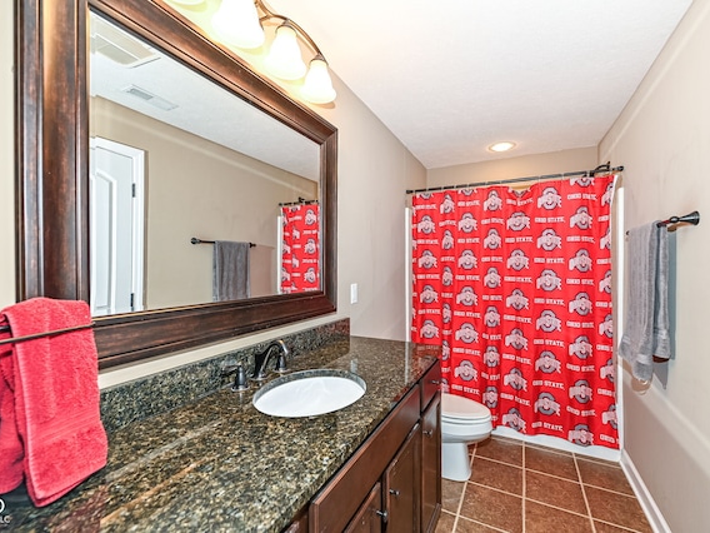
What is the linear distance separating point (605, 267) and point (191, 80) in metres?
2.48

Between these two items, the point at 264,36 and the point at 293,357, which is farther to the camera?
the point at 293,357

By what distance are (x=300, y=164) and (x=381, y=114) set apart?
918 mm

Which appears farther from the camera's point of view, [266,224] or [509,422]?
[509,422]

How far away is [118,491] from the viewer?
59 centimetres

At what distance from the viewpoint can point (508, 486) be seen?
195cm

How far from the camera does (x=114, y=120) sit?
0.84m

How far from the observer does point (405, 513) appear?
118 centimetres

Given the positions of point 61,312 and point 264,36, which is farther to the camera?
point 264,36

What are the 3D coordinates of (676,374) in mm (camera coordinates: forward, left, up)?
(1421, -1366, -459)

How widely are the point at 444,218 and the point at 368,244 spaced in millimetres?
844

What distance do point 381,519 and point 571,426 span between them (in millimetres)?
1928

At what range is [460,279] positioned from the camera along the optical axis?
8.39 ft

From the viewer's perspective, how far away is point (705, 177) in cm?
121

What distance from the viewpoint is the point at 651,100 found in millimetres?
1667

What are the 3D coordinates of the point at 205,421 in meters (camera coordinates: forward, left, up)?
(0.86, 0.39, -0.40)

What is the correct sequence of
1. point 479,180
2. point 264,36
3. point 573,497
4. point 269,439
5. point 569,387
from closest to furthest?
point 269,439, point 264,36, point 573,497, point 569,387, point 479,180

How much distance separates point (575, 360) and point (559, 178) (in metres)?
1.29

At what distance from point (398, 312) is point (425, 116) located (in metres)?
1.41

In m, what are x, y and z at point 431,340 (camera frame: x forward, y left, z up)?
(2.65, -0.61, -0.59)

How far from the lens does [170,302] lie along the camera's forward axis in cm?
96

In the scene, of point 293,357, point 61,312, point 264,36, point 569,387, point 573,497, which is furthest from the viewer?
point 569,387

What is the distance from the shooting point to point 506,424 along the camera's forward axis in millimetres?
2442
